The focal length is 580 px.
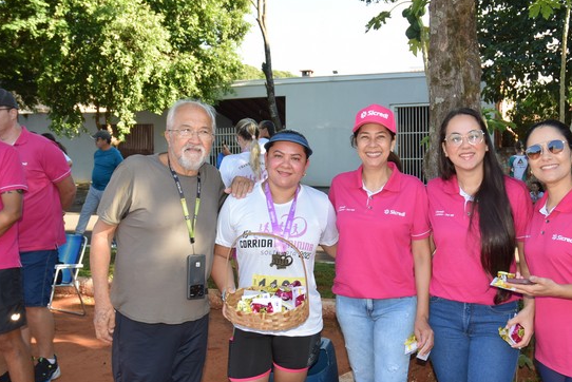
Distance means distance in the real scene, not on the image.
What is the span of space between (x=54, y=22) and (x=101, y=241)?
15.6 m

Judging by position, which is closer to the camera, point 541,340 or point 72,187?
point 541,340

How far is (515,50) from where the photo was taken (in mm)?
15894

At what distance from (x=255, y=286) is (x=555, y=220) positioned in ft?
5.02

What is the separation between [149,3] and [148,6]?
1025mm

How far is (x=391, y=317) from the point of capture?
3113mm

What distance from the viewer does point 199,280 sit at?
3186 millimetres

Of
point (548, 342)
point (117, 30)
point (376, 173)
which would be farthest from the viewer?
point (117, 30)

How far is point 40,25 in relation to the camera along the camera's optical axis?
57.1ft

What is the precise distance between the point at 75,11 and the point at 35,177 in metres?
13.9

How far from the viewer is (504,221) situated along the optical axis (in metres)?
2.86

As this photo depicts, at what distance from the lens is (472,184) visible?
3002 mm

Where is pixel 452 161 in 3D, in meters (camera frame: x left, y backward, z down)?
(-0.89, -3.10, -0.16)

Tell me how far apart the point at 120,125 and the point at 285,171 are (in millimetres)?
16507

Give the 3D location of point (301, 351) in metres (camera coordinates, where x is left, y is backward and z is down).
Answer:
(-0.08, -3.14, 0.86)

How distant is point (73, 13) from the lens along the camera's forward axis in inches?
678

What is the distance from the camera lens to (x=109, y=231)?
3126 mm

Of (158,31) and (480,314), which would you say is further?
(158,31)

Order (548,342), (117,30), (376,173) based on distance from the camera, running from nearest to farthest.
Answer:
(548,342), (376,173), (117,30)

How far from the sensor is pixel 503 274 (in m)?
2.65

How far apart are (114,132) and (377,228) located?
19.7 m

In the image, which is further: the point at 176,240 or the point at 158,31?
the point at 158,31

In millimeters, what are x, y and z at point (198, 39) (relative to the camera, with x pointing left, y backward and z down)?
(3111, -21138, -5440)
